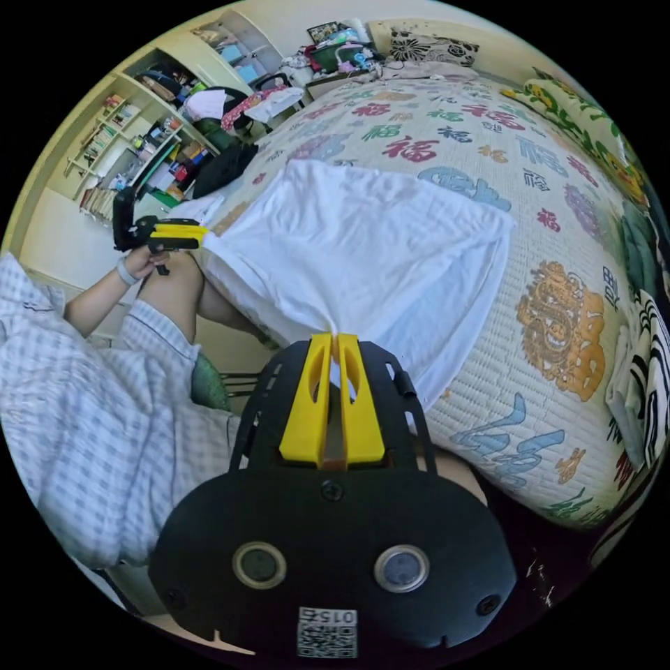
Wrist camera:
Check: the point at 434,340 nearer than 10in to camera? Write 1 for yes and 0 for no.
1

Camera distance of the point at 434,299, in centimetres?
~18.8cm

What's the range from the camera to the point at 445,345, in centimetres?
~17.6cm

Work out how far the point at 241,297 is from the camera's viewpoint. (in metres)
~0.317m

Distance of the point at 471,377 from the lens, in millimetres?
~164mm

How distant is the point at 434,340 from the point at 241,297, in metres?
~0.306m

